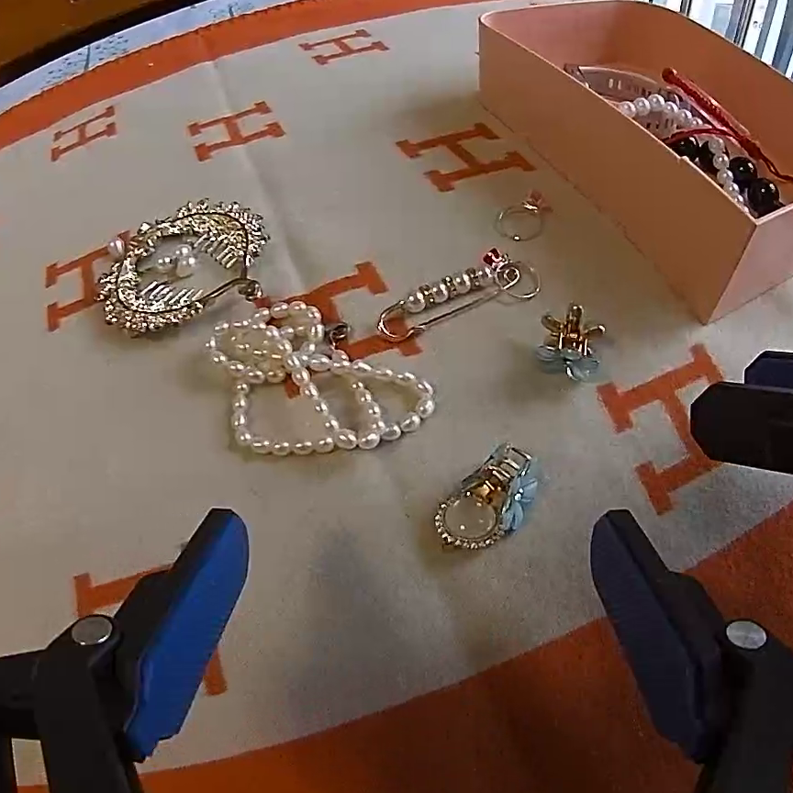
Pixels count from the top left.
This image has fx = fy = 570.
Q1. Where in the image can you see the blanket? If something is missing from the image, reply "none".
A1. x=31, y=449

Q2. Find a blue flower clip and give the pixel. If something is missing from the image, reply "none".
A2. x=490, y=499

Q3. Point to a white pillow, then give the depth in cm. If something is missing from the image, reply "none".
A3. none

